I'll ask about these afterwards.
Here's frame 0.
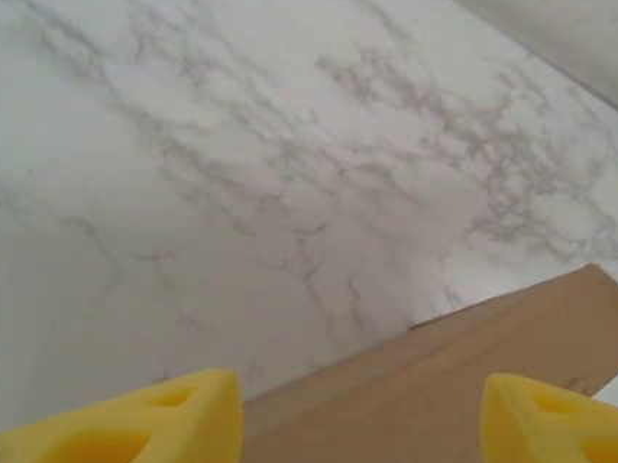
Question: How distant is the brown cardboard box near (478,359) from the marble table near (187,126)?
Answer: It comes to 24.0 cm.

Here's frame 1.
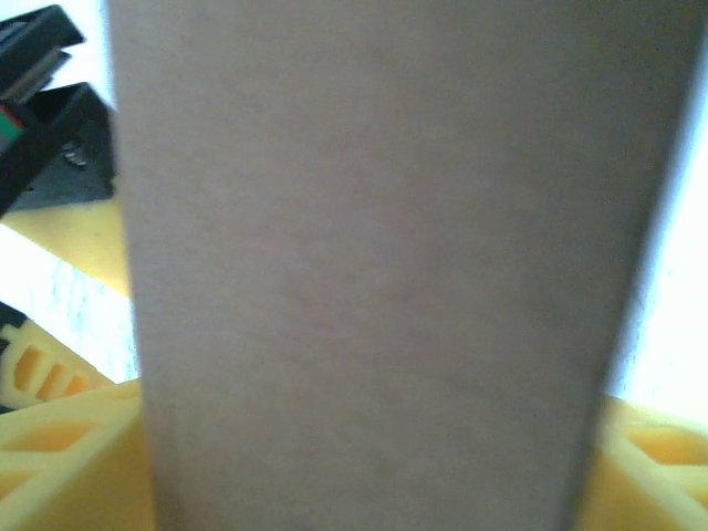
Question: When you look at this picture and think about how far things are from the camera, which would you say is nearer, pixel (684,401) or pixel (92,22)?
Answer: Pixel (684,401), I think.

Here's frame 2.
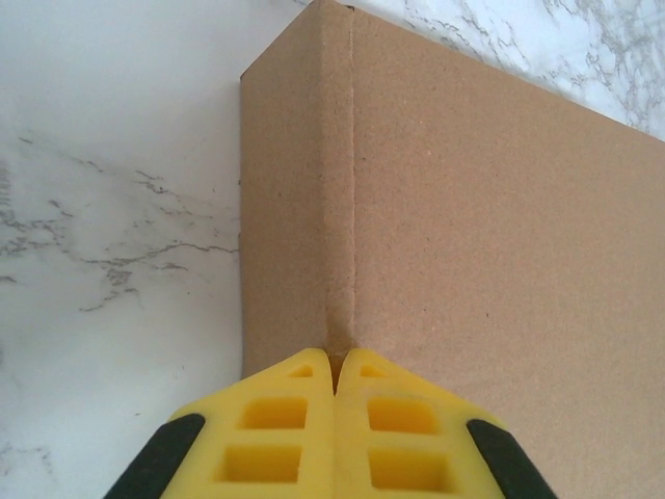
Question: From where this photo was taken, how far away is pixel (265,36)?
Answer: Estimated at 13.6 cm.

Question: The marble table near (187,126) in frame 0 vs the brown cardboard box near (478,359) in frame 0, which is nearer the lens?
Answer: The brown cardboard box, I think.

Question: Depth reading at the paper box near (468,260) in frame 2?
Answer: Maybe 13.7 cm.

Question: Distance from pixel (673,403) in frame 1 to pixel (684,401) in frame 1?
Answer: About 0.4 cm.

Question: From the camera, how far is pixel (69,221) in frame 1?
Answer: 14.1 cm, roughly.

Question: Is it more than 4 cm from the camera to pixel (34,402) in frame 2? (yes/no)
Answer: yes

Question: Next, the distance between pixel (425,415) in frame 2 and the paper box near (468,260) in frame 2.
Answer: I'd say 7.9 cm.

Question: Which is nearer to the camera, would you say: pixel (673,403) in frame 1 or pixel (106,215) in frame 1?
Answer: Pixel (106,215) in frame 1 is closer.

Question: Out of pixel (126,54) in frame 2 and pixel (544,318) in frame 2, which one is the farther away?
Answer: Pixel (544,318) in frame 2 sits farther back.

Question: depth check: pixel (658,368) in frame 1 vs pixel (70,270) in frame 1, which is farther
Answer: I think pixel (70,270) in frame 1.

